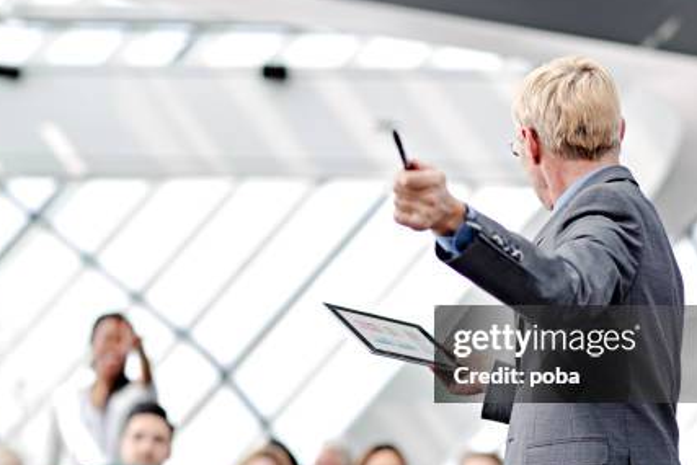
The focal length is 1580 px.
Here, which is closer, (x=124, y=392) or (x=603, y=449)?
(x=603, y=449)

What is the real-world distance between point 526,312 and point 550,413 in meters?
0.33

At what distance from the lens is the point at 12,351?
61.6 ft

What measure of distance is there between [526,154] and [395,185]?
0.56 metres

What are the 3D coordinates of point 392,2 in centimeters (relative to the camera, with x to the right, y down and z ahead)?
(24, -125, 860)

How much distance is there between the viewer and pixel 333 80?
14.1 m

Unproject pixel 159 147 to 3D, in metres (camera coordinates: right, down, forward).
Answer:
(-1.66, -0.74, 13.84)

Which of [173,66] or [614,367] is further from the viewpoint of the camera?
[173,66]

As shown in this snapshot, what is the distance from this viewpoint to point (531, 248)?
2.53 metres

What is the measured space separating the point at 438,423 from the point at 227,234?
3.48 meters

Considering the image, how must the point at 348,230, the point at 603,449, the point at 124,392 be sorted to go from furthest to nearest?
the point at 348,230, the point at 124,392, the point at 603,449

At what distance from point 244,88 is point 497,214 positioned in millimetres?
3071

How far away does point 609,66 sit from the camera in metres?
9.83

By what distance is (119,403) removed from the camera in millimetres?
6938

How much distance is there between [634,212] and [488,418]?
0.55 meters

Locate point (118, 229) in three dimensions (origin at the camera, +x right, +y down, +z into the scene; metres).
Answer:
(-2.81, -0.04, 19.31)

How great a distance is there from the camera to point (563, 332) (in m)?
2.77

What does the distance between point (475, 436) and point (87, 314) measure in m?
5.03

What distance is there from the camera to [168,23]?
15854mm

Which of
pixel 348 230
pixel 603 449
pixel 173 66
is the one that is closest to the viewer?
pixel 603 449

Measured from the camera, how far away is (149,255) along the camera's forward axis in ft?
64.1

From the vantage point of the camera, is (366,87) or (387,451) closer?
(387,451)

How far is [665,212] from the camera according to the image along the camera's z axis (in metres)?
13.6
